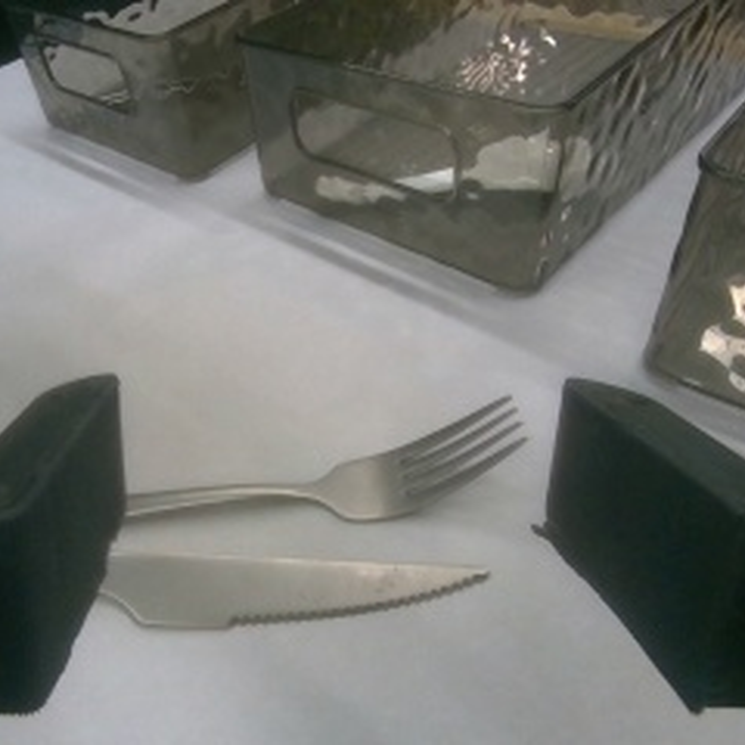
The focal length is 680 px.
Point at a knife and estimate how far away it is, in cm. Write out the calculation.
Position in the image: (181, 591)
Opposite edges: (291, 617), (294, 558)
Size in pixels = sqrt((294 - 291)^2 + (617 - 558)^2) = 59 px
True size: about 1.7 cm
Depth = focal length * true size / size in pixels = 680 * 1.7 / 59 = 19.6 cm
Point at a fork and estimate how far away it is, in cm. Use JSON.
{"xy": [380, 488], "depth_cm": 21.0}
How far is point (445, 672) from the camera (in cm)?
17.0
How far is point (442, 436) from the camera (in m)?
0.222
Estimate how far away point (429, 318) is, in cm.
26.3
